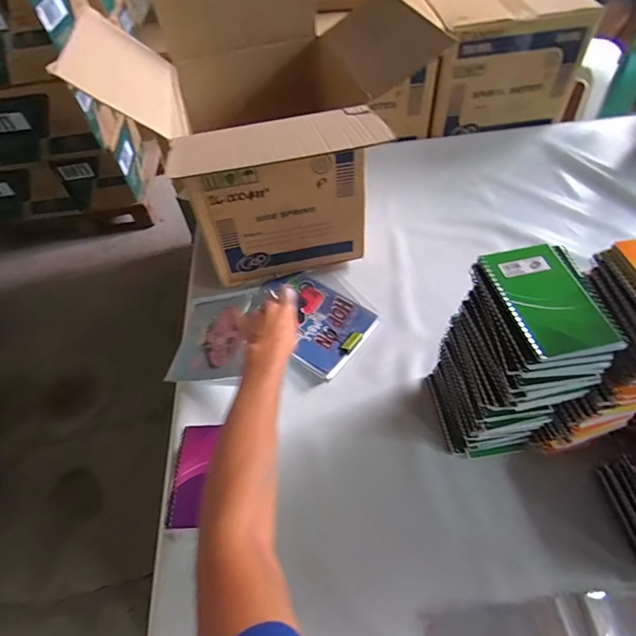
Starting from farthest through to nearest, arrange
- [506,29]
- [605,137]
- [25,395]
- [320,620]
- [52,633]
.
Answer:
1. [25,395]
2. [52,633]
3. [605,137]
4. [506,29]
5. [320,620]

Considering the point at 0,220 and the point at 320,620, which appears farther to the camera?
the point at 0,220

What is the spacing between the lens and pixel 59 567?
4.435 ft

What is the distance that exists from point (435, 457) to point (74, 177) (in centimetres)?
214.3

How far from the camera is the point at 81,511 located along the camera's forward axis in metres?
1.44

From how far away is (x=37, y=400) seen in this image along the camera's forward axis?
162.5 centimetres

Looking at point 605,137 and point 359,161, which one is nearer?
point 359,161

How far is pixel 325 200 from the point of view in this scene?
69.7 centimetres

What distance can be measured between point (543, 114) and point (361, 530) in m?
1.16

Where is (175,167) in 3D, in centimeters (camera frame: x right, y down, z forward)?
(-16.1, -17.0, 47.1)

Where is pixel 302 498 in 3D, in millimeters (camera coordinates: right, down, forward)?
(-20, 240, 554)

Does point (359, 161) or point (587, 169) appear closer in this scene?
point (359, 161)

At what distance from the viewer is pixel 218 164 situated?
470mm

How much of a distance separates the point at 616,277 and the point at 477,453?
29.3 cm

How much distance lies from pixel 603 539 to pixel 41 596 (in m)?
1.58

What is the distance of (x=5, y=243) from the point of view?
2.29 m

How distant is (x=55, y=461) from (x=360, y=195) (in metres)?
1.51

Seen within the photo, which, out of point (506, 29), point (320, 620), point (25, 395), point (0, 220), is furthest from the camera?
point (0, 220)

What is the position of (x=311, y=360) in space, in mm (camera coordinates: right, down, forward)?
(-11, 71, 694)

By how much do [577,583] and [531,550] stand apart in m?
0.06

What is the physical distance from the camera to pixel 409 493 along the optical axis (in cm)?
58.1

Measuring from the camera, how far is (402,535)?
552 millimetres

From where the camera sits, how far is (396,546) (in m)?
0.54
